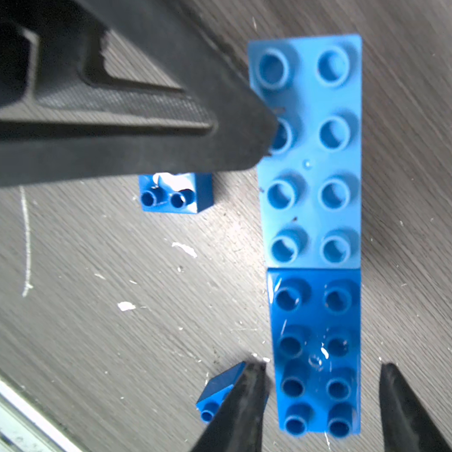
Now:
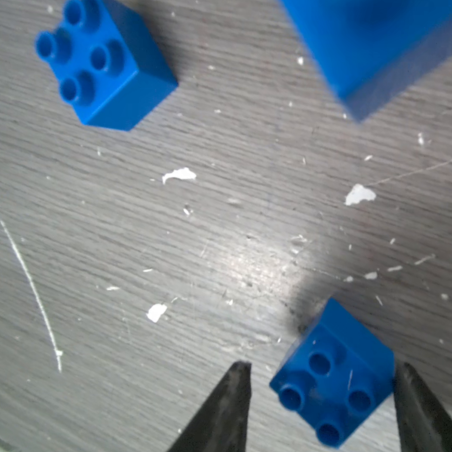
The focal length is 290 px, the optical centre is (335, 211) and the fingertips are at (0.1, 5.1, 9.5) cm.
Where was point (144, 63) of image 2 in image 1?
[200, 202]
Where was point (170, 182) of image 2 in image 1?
[178, 249]
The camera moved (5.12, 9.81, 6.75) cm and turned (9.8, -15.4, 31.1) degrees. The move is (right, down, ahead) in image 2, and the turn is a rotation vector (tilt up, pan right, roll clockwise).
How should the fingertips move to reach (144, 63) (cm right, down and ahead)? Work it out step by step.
In image 1: (200, 202)
Lens distortion: small
With the camera's turn undone = (200, 202) rotated by (-9.8, 15.4, -31.1) degrees = (307, 296)
Parallax in y = 296 - 63 = 233 px
Pixels from centre = 296 - 211 = 85 px
Depth = (focal length * move down - pixels from centre * move ahead) / parallax = (290 * 9.81 - 85 * 6.75) / 233 = (2844.9 - 573.75) / 233 = 2271.15 / 233 = 9.7 cm
Right of the camera ≈ -6.4 cm
Down from the camera ≈ -4.6 cm
From the fingertips = (right, down, depth) - fingertips = (-6.4, -4.6, 9.7) - (0.1, 5.1, 9.5) = (-6.5, -9.7, 0.2) cm
Is that point where the fingertips would close? no
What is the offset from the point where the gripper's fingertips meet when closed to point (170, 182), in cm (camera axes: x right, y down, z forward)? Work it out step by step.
In image 1: (178, 249)
Lens distortion: small
With the camera's turn undone = (178, 249) rotated by (-9.8, 15.4, -31.1) degrees = (311, 348)
Parallax in y = 348 - 182 = 166 px
Pixels from centre = 348 - 211 = 137 px
Depth = (focal length * move down - pixels from centre * move ahead) / parallax = (290 * 9.81 - 137 * 6.75) / 166 = (2844.9 - 924.75) / 166 = 1920.15 / 166 = 11.6 cm
Right of the camera = (x - centre x) * depth / focal length = (170 - 335) * 11.6 / 290 = -6.6 cm
Down from the camera = (y - centre y) * depth / focal length = (182 - 211) * 11.6 / 290 = -1.2 cm
From the fingertips = (right, down, depth) - fingertips = (-6.6, -1.2, 11.6) - (0.1, 5.1, 9.5) = (-6.7, -6.3, 2.1) cm
Is that point where the fingertips would close? no
